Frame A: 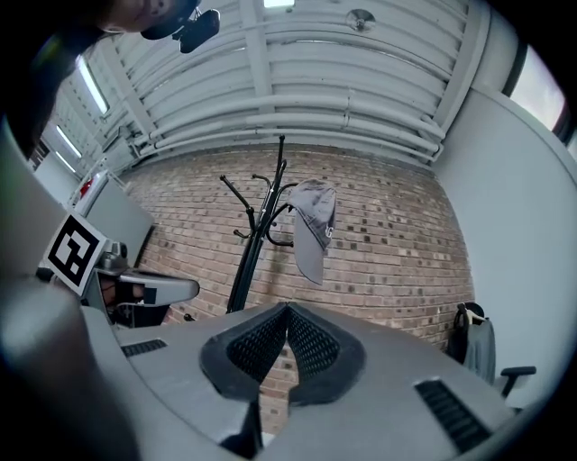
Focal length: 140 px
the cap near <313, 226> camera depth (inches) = 10.3
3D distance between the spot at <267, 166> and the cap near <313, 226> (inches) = 40.3
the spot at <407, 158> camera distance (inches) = 43.1
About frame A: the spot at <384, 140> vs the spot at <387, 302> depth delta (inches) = 16.4
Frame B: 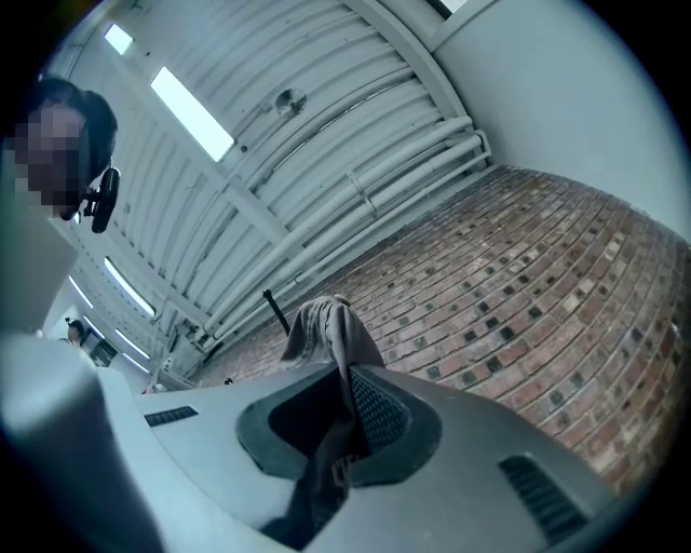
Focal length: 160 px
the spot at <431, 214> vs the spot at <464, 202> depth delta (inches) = 6.2
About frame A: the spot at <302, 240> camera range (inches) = 9.8
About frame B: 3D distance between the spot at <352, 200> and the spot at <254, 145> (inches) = 37.6
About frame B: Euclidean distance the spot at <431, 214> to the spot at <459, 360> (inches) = 38.9
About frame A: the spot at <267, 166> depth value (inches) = 42.7
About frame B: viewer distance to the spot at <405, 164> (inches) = 42.6
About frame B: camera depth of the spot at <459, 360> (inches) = 16.2
